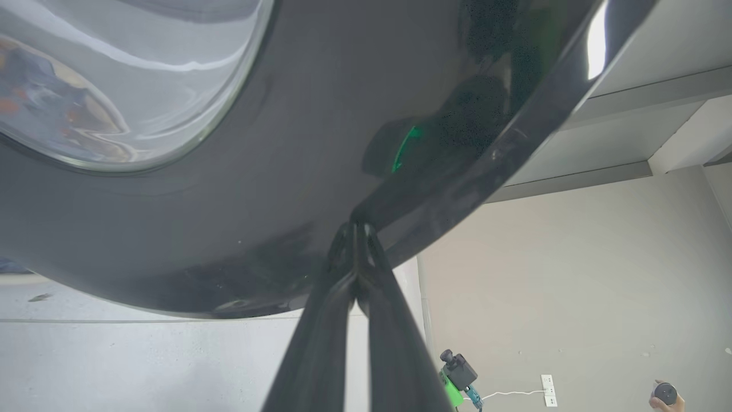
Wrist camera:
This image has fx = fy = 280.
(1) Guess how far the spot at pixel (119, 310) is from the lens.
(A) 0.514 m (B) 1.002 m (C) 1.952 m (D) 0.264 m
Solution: (A)
